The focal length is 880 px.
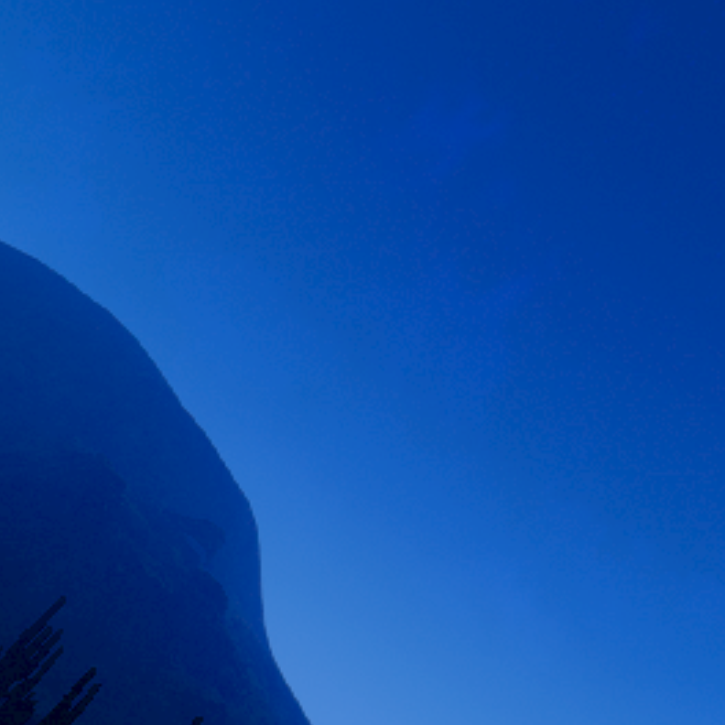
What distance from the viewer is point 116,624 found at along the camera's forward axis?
7414cm

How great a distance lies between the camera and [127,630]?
7460 cm

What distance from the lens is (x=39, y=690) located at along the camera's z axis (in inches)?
2523

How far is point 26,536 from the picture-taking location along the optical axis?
76306 mm

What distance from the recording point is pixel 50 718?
100 feet

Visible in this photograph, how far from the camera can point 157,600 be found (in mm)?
80356

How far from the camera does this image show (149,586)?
81.1 metres

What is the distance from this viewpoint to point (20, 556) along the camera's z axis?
73835 millimetres

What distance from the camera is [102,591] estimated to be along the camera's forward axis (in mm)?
75792
